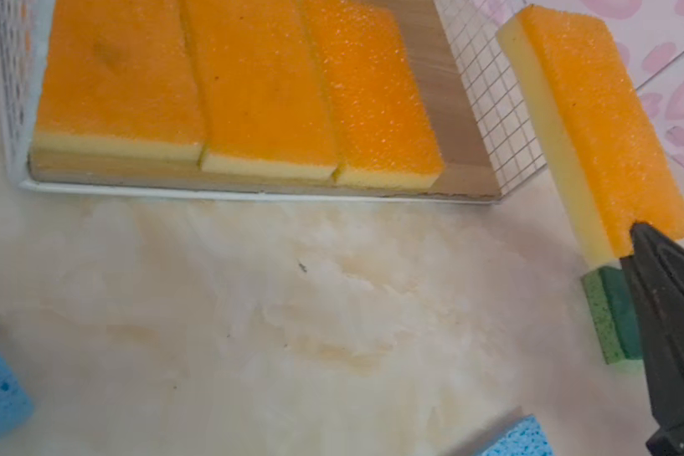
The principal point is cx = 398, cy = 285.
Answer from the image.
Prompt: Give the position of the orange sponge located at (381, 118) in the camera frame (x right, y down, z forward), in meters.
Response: (0.000, -0.093, 0.325)

